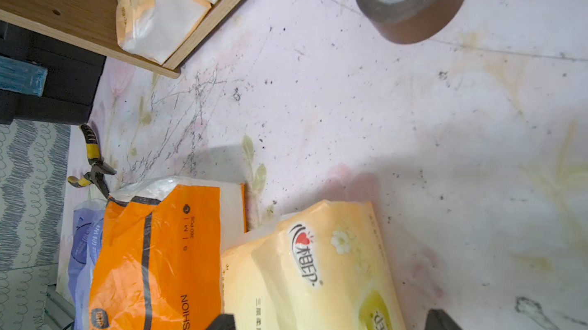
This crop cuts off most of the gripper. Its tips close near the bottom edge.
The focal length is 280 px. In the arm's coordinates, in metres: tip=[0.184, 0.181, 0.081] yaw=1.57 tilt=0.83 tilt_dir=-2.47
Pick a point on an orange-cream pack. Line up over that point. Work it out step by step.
Orange-cream pack: pixel (173, 221)
Where the gripper would land: (373, 301)
Error right in the picture ≈ -0.131 m
Error up in the picture ≈ 0.031 m
Picture right, in the arm's axes = (cos(yaw), sin(yaw)) = (cos(1.57), sin(1.57)) = (0.001, 1.000)
Picture up, in the arm's axes = (-sin(yaw), cos(yaw)) = (-1.000, 0.001)
Move = error right * picture right + error up * picture up = -0.131 * (0.001, 1.000) + 0.031 * (-1.000, 0.001) = (-0.031, -0.131) m
Target = tip + move = (0.184, 0.181) + (-0.031, -0.131) = (0.153, 0.050) m
Distance to move = sqrt((-0.031)^2 + (-0.131)^2) = 0.135 m
Lined up before the move (within 0.02 m)? 0.135 >= 0.02, so no
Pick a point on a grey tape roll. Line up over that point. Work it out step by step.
Grey tape roll: pixel (409, 16)
Where the gripper would land: (373, 301)
Error right in the picture ≈ 0.019 m
Error up in the picture ≈ 0.128 m
Picture right, in the arm's axes = (cos(yaw), sin(yaw)) = (cos(1.57), sin(1.57)) = (0.001, 1.000)
Picture up, in the arm's axes = (-sin(yaw), cos(yaw)) = (-1.000, 0.001)
Move = error right * picture right + error up * picture up = 0.019 * (0.001, 1.000) + 0.128 * (-1.000, 0.001) = (-0.128, 0.019) m
Target = tip + move = (0.184, 0.181) + (-0.128, 0.019) = (0.056, 0.200) m
Distance to move = sqrt((-0.128)^2 + 0.019^2) = 0.129 m
Lined up before the move (within 0.02 m)? 0.129 >= 0.02, so no
